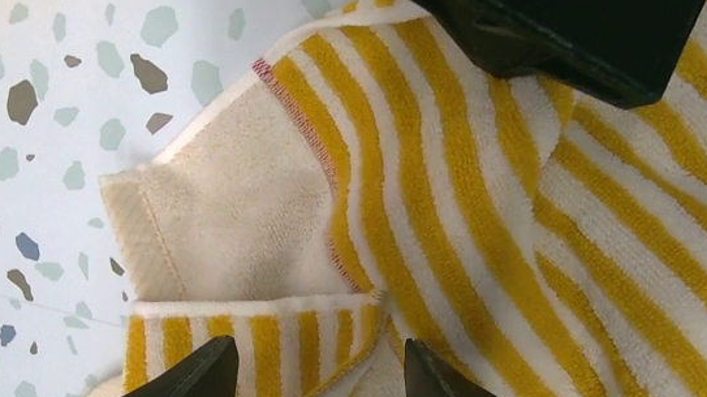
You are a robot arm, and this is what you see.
The gap from the gripper tips to the striped towel located at (374,193) is around 2.1 in.
